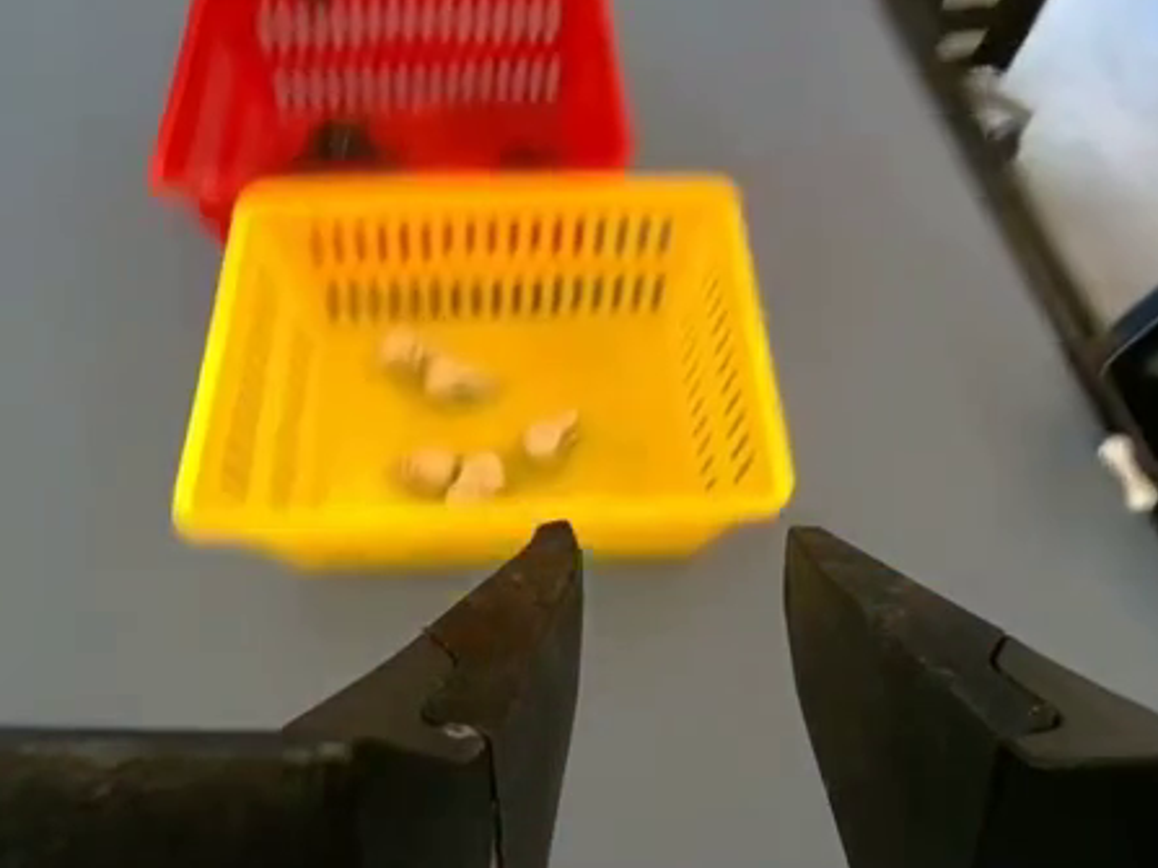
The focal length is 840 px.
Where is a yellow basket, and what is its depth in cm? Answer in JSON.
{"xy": [568, 281], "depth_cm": 28.8}
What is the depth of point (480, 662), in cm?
6.9
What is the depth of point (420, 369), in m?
0.285
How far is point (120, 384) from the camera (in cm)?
28.6
